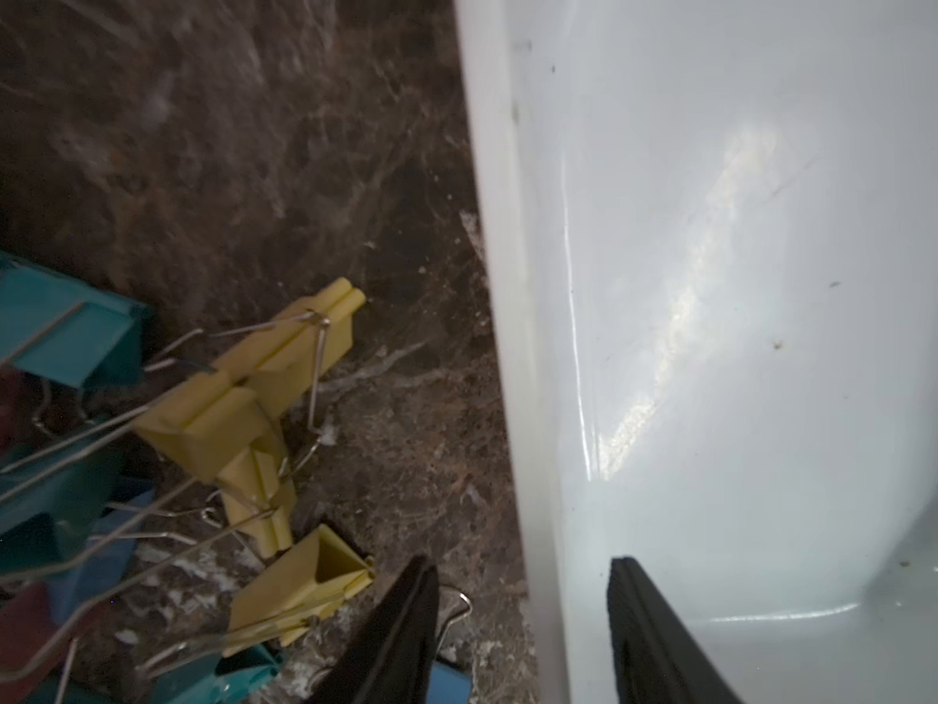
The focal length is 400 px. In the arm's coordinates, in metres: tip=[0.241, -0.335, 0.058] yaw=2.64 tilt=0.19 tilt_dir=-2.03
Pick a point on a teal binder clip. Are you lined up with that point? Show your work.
Teal binder clip: pixel (65, 330)
Spot straight below the gripper: (523, 577)
Gap right in the picture ≈ -0.129 m
Gap up in the picture ≈ 0.050 m
Picture right, in the arm's axes = (cos(yaw), sin(yaw)) = (cos(2.64), sin(2.64)) = (-0.877, 0.481)
Picture up, in the arm's axes = (-sin(yaw), cos(yaw)) = (-0.481, -0.877)
Move = gap right · picture right + gap up · picture up = -0.129 · (-0.877, 0.481) + 0.050 · (-0.481, -0.877) = (0.089, -0.106) m
Goal = tip + move = (0.241, -0.335) + (0.089, -0.106) = (0.330, -0.441) m
Length of the move = √(0.089² + (-0.106)²) = 0.138 m
Lined up (within 0.02 m)? 0.138 ≥ 0.02, so no
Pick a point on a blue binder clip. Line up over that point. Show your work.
Blue binder clip: pixel (85, 581)
Spot straight below the gripper: (523, 577)
Gap right in the picture ≈ -0.155 m
Gap up in the picture ≈ -0.035 m
Picture right, in the arm's axes = (cos(yaw), sin(yaw)) = (cos(2.64), sin(2.64)) = (-0.877, 0.481)
Picture up, in the arm's axes = (-sin(yaw), cos(yaw)) = (-0.481, -0.877)
Move = gap right · picture right + gap up · picture up = -0.155 · (-0.877, 0.481) + (-0.035) · (-0.481, -0.877) = (0.153, -0.044) m
Goal = tip + move = (0.241, -0.335) + (0.153, -0.044) = (0.394, -0.379) m
Length of the move = √(0.153² + (-0.044)²) = 0.159 m
Already lined up (within 0.02 m)? 0.159 ≥ 0.02, so no
